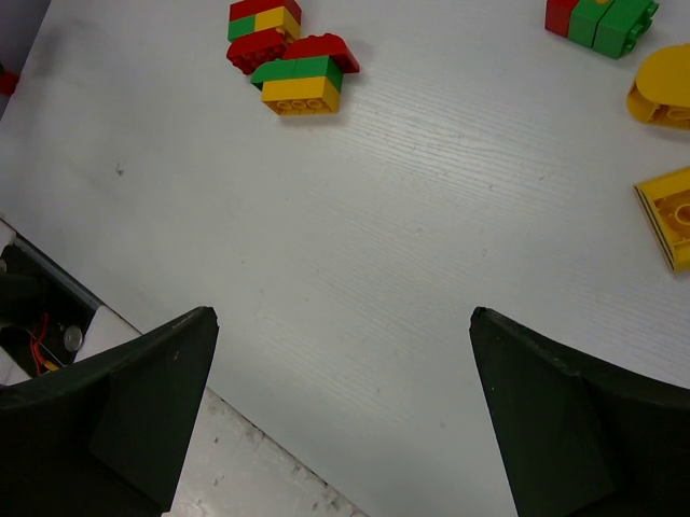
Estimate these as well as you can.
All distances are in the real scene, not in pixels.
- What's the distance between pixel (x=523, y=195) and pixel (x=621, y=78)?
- ~10.4 centimeters.
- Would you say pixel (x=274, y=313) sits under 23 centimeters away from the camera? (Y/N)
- N.
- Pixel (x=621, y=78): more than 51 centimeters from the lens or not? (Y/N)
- N.
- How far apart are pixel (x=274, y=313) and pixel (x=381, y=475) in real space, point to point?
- ~15.9 centimeters.
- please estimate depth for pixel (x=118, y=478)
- ~8.7 centimeters.
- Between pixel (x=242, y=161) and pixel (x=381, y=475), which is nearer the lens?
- Pixel (x=381, y=475).
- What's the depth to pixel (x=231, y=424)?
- ~38.5 centimeters.
